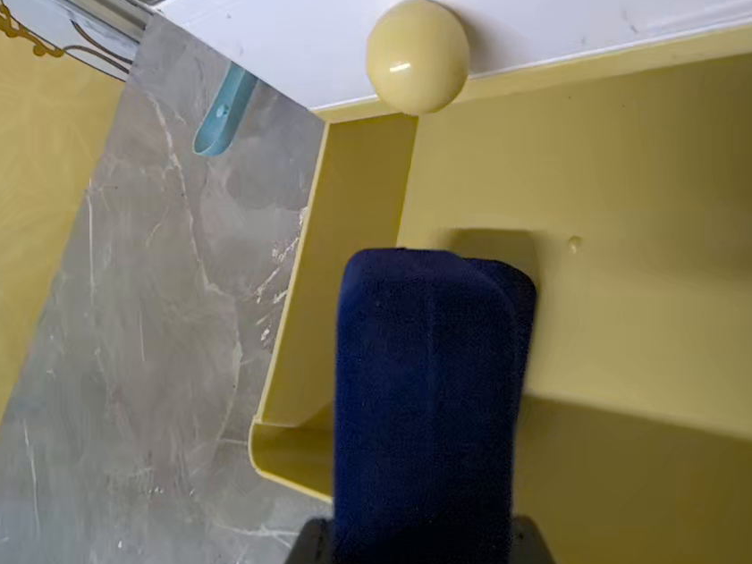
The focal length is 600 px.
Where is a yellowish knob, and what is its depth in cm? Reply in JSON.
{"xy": [417, 45], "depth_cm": 15.4}
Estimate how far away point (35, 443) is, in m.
0.481
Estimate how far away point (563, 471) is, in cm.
20.5
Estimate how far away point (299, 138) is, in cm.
38.7
